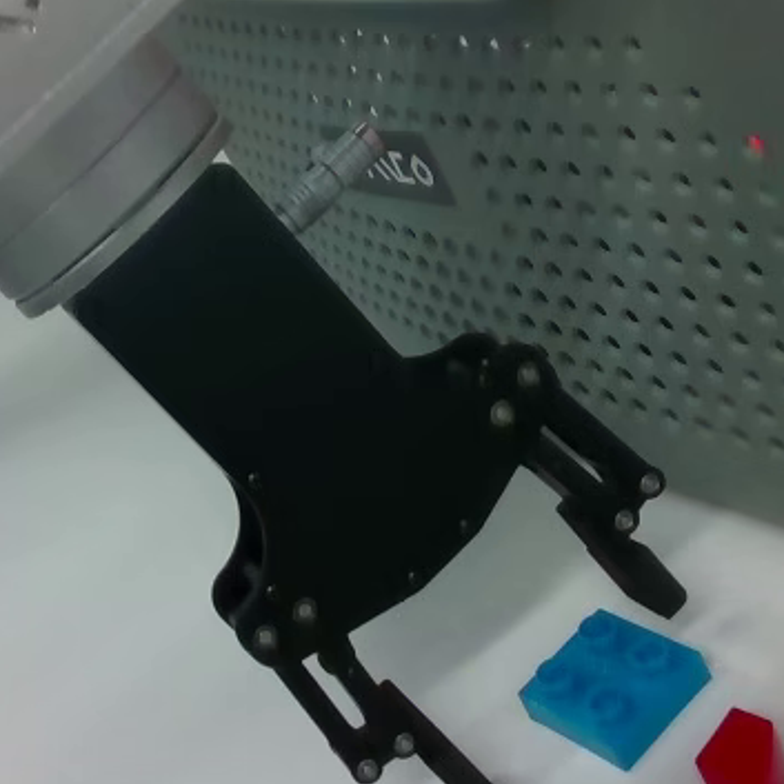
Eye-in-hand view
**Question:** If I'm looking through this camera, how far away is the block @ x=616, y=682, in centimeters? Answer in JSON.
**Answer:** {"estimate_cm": 31.1}

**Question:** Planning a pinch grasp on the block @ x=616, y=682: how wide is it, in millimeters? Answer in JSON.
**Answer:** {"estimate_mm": 30}

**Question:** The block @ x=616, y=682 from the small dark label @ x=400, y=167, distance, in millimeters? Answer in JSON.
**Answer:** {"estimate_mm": 139}

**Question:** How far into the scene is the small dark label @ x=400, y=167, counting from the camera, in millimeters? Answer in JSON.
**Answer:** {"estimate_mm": 346}

